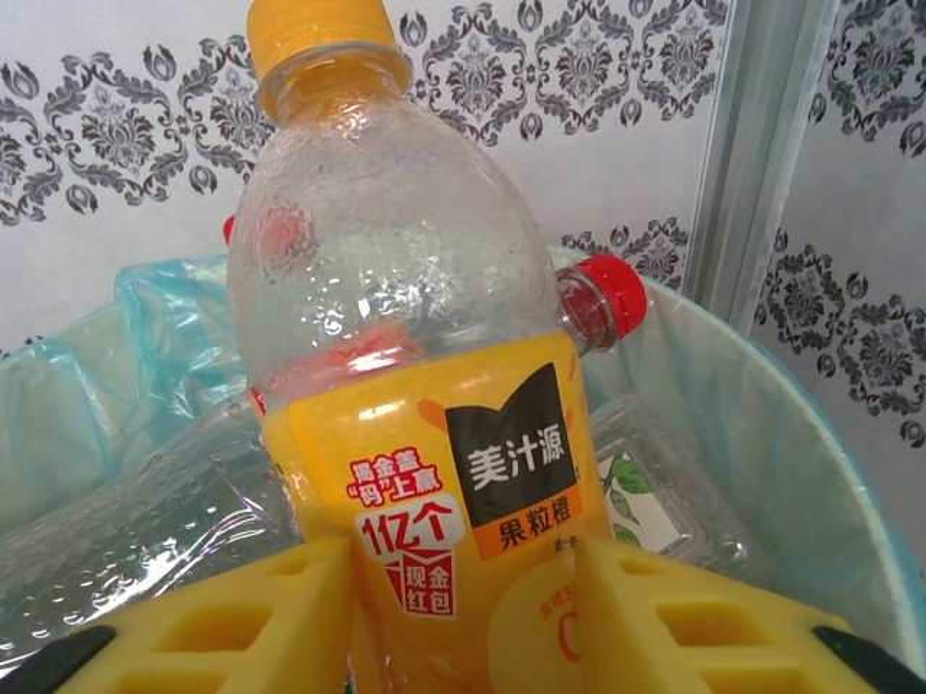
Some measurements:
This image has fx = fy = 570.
> How much should the hand move up or down, in its own frame, to line up with the orange-capped bottle at column 420, row 391? A rough figure will do. Reply in plain English.
In the gripper frame, the orange-capped bottle at column 420, row 391's up/down displacement from the approach line is 3 cm up.
